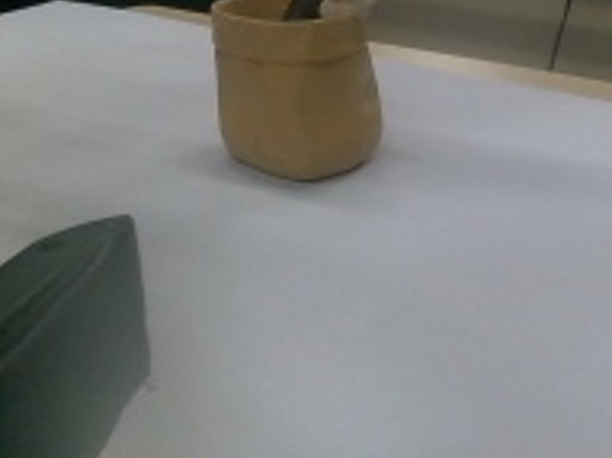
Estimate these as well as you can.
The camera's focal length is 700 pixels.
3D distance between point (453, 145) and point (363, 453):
214 millimetres
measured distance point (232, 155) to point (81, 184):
73 millimetres
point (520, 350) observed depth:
229 millimetres
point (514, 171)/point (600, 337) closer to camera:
point (600, 337)
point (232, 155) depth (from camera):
373 millimetres
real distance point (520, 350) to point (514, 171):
139 millimetres
